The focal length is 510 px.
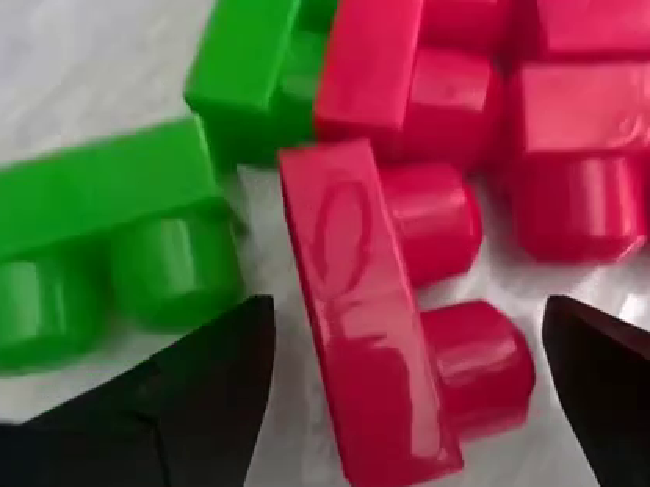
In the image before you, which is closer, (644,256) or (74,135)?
(644,256)

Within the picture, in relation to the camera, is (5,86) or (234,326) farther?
(5,86)

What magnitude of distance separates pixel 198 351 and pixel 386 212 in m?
0.040

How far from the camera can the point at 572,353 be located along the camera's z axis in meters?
0.091

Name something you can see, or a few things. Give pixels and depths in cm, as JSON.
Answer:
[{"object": "green block", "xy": [65, 241], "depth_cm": 10.2}, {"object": "red two-stud block", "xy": [386, 328], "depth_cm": 8.7}]

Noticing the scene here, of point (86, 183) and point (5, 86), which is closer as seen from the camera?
point (86, 183)

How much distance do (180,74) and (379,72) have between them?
0.228ft

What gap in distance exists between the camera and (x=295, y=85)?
108 mm

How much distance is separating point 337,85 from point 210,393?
65mm

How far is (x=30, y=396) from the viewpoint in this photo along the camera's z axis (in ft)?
0.410

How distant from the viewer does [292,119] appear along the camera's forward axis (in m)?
0.111

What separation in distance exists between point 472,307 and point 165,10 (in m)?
0.128

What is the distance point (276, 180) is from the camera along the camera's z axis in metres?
0.135

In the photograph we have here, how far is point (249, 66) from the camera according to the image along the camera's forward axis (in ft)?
0.358

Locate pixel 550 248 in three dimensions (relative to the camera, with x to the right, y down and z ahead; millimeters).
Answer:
(47, 1, 103)

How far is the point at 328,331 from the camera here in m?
0.087

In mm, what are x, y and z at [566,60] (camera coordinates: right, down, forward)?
(51, -38, 103)

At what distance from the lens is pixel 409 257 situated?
0.321 feet
